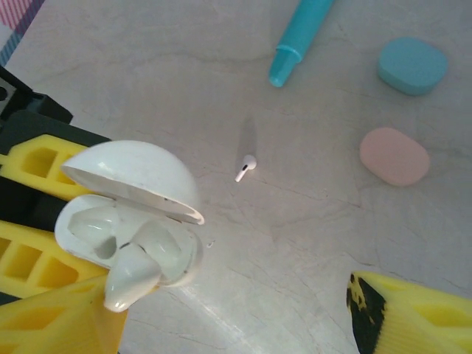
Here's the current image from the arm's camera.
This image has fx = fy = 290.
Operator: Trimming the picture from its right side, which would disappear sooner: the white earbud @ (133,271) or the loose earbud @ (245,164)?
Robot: The loose earbud
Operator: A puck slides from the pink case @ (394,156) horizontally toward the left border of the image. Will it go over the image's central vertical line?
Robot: Yes
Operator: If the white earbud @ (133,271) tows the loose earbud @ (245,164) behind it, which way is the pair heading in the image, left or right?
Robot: Left
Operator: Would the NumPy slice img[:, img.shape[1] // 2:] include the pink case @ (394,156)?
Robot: Yes
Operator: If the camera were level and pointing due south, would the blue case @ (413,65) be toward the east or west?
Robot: West
